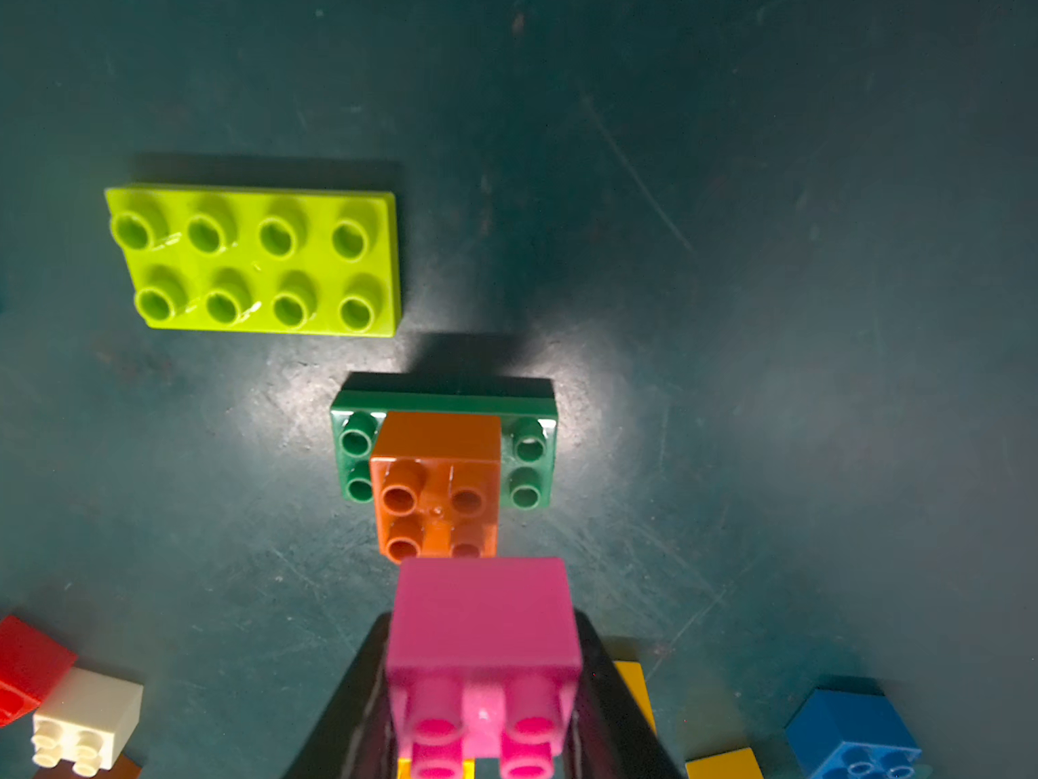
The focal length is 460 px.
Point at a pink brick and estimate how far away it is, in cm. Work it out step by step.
Pixel: (484, 651)
Opposite edges: (386, 673), (581, 671)
Size in the image = √((581 - 386)² + (673 - 671)²) = 195 px
Actual size ≈ 3.1 cm
Distance = focal length · actual size / size in the image = 460 · 3.1 / 195 = 7.3 cm
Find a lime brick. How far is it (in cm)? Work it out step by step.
Pixel: (244, 260)
Opposite edges: (125, 256), (397, 265)
Size in the image = √((397 - 125)² + (265 - 256)²) = 272 px
Actual size ≈ 6.7 cm
Distance = focal length · actual size / size in the image = 460 · 6.7 / 272 = 11.3 cm
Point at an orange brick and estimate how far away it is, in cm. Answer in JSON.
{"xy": [434, 461], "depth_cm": 11.2}
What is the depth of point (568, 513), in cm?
15.5
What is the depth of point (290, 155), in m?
0.109
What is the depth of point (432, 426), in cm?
12.1
